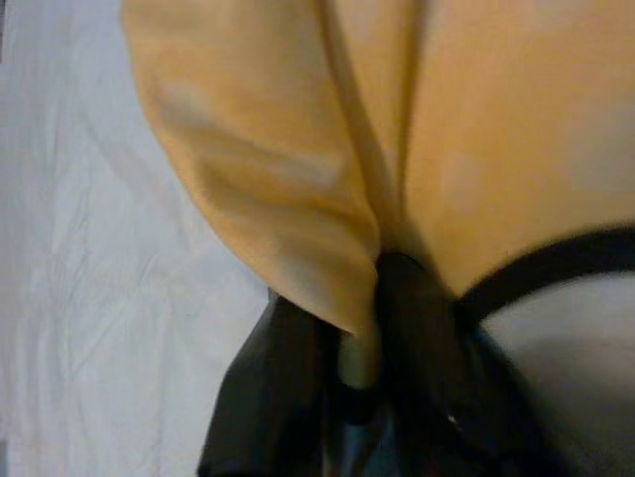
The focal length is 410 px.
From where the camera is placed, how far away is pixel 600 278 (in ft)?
0.224

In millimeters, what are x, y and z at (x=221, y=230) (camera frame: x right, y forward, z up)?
(-18, 76, 2)

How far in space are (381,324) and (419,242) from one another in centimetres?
2.2

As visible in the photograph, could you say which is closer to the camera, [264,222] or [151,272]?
[264,222]

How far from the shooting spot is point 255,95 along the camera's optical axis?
0.080 metres

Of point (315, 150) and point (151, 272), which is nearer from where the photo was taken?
point (315, 150)

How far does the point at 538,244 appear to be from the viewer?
0.072 metres

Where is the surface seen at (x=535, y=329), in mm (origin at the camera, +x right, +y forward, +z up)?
(38, 72, -16)

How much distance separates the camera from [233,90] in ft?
0.267

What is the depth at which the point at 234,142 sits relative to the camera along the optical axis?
80 millimetres

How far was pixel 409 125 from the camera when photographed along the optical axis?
0.274 ft

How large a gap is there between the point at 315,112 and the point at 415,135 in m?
0.021

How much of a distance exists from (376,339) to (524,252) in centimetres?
3.1

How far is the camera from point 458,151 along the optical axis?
0.256ft

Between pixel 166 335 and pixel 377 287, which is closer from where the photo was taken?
pixel 377 287

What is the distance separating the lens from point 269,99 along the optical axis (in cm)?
8.0

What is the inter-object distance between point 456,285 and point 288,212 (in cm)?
3.6

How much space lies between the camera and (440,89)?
79 millimetres

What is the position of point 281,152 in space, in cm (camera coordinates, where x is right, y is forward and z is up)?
(-0.8, 8.0, 1.7)
